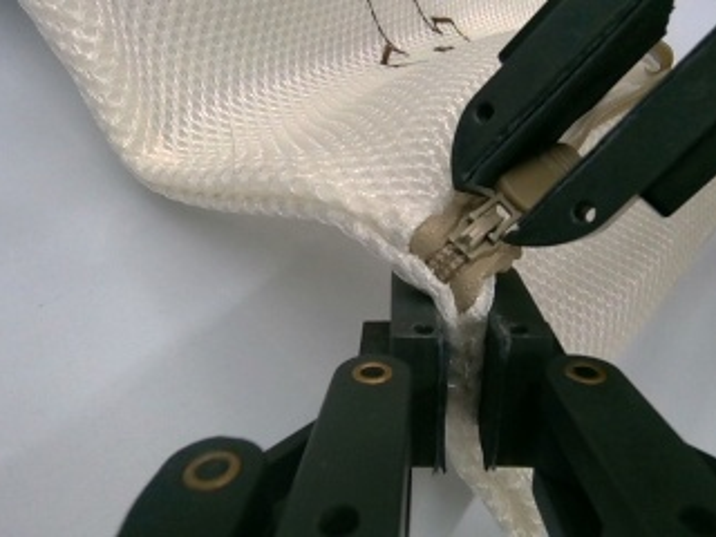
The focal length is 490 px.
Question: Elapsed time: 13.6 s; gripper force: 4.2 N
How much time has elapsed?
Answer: The elapsed time is 13.6 seconds.

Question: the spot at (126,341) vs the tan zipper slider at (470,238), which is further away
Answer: The spot at (126,341).

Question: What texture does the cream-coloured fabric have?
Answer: A fine, honeycomb-like mesh

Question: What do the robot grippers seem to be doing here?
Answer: They seem to be working a zipper on a piece of fabric, with one gripper holding the material and the other gripping the pull.

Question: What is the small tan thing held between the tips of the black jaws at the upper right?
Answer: It is a zipper slider with its pull tab.

